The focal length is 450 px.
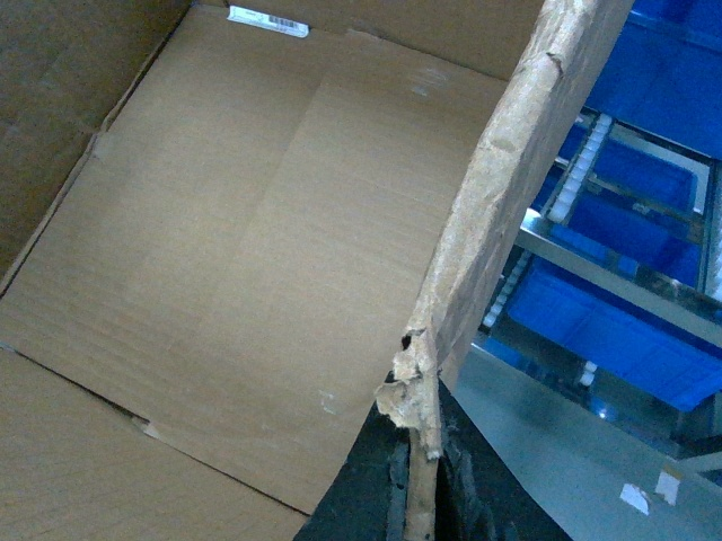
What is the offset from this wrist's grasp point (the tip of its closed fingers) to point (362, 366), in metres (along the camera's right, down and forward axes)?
(-0.013, 0.028, 0.166)

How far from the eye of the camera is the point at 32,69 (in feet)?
0.89

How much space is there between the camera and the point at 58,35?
0.28 metres

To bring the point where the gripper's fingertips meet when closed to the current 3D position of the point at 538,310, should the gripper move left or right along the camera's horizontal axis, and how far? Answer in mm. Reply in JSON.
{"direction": "right", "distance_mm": 360}

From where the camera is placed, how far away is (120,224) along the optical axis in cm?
30.5

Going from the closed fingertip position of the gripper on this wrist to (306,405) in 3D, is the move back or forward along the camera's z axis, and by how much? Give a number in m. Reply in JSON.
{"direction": "forward", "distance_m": 0.162}

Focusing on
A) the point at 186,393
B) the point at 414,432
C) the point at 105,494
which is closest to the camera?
the point at 414,432

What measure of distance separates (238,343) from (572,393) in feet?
2.88

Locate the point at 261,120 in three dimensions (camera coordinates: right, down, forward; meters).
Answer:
(-0.076, -0.115, 0.322)

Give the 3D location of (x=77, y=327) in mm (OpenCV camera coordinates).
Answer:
(-184, 29, 286)

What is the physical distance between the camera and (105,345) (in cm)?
28.1

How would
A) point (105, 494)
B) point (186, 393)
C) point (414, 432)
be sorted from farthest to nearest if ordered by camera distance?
point (186, 393), point (105, 494), point (414, 432)

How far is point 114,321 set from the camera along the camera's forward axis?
0.936ft

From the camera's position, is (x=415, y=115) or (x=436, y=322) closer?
(x=436, y=322)

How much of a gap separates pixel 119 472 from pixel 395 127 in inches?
10.06

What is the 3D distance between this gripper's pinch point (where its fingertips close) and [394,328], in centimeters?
17.2

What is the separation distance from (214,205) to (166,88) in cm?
10.9

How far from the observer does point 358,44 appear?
32.5 centimetres

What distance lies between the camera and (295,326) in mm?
276

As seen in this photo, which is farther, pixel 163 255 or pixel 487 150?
pixel 163 255

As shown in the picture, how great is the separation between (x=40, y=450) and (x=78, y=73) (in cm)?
23.7

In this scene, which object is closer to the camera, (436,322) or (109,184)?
(436,322)

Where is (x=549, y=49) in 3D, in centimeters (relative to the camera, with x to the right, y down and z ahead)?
(3.9, -5.0, 9.7)

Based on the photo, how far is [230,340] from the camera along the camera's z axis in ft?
0.91

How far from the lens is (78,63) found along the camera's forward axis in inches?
11.61

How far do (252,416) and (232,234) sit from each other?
116 millimetres

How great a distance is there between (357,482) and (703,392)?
40.60 inches
